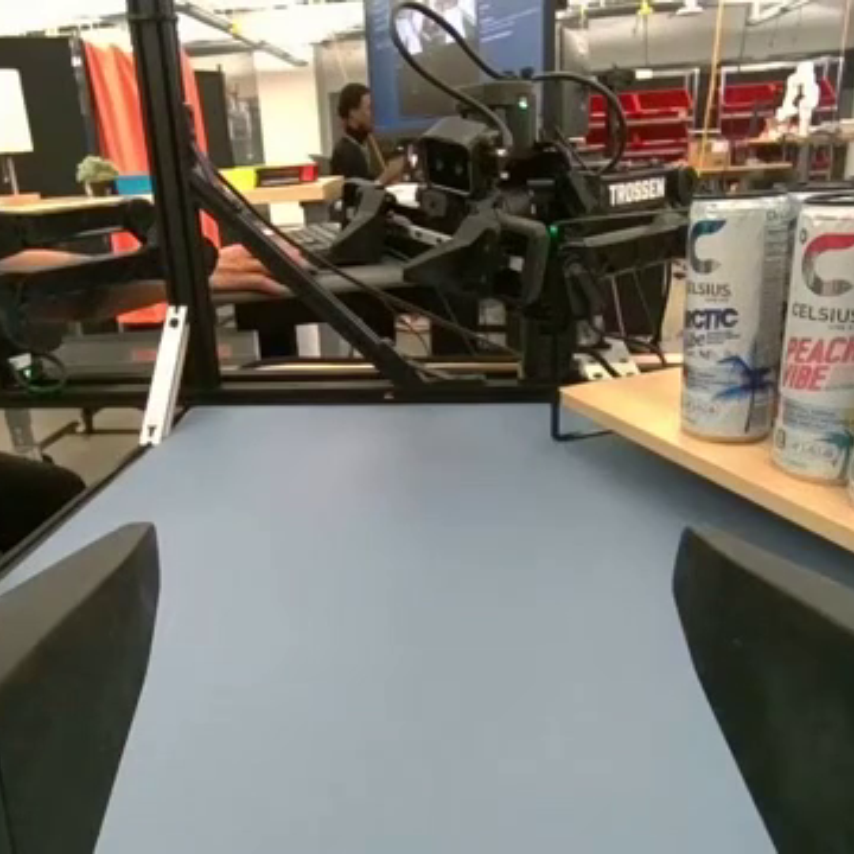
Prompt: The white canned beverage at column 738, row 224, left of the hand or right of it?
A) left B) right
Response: B) right

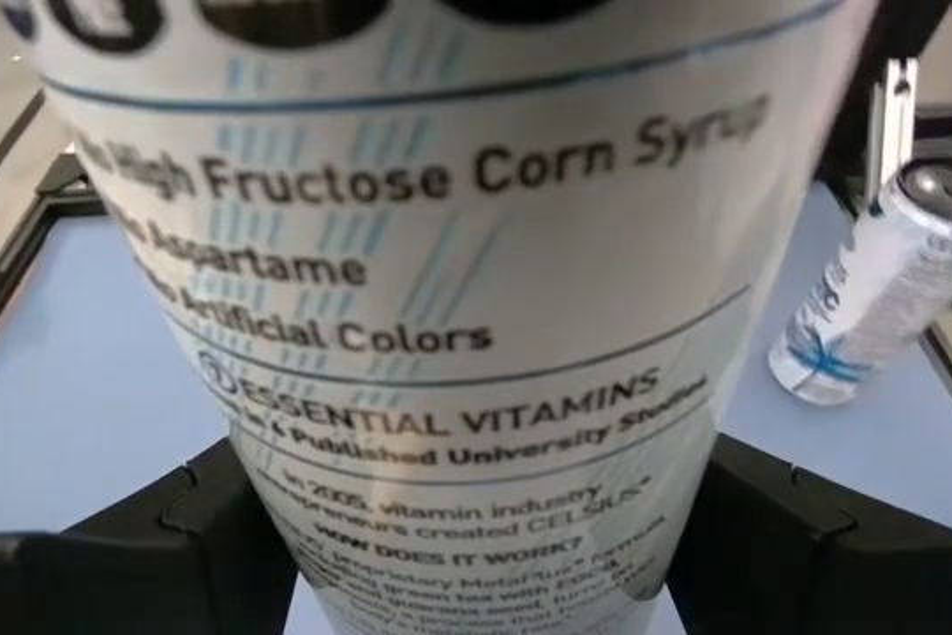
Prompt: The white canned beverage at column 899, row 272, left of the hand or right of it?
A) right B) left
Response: A) right

